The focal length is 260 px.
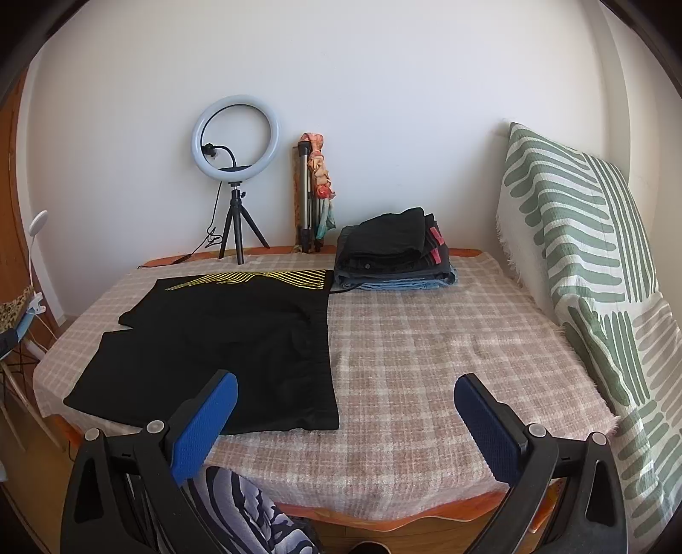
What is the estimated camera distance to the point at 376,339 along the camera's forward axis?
394mm

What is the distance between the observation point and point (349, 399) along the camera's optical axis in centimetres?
29.9

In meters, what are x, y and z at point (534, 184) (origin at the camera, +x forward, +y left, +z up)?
(0.472, -0.464, 0.269)

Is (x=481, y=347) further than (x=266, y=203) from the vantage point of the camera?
No

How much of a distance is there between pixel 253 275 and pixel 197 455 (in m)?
0.538

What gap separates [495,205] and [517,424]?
0.795m

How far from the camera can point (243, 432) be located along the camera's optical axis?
0.247 meters

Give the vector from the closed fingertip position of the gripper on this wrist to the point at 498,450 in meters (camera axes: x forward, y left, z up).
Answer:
(-0.068, -0.048, -0.013)

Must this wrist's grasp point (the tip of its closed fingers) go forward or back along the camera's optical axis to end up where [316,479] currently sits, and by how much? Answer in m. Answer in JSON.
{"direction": "forward", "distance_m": 0.082}

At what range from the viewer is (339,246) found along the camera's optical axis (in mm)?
586

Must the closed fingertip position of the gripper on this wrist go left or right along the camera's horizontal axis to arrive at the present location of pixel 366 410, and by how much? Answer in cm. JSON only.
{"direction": "right", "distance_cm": 2.5}

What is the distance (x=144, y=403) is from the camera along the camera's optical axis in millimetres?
259

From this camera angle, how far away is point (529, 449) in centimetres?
5.2

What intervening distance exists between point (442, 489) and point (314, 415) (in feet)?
0.526

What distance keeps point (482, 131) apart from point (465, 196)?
20.8cm

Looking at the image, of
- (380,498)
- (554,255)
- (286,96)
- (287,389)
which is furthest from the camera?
(286,96)

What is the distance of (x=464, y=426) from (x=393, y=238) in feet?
1.235

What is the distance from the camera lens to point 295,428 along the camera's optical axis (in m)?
0.263

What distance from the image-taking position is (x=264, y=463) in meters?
0.225

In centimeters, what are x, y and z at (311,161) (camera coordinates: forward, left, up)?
(57.9, 8.0, 32.6)

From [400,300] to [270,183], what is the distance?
0.483 meters

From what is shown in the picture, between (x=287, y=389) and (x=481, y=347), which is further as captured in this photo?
(x=481, y=347)

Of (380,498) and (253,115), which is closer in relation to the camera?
(380,498)

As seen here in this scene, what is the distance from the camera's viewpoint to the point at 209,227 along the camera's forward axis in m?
0.741

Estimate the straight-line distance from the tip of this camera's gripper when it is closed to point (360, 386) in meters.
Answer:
0.205

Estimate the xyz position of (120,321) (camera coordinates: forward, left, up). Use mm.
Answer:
(416, 489, -59)

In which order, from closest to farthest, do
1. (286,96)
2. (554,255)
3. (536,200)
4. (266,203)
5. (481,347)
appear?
(481,347) → (554,255) → (536,200) → (286,96) → (266,203)
